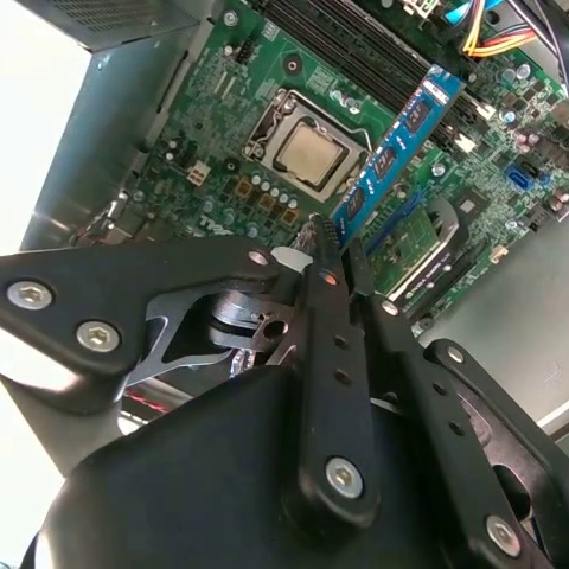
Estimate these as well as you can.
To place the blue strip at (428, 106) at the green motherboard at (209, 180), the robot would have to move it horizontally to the left in the image.
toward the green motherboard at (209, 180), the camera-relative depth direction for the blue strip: farther
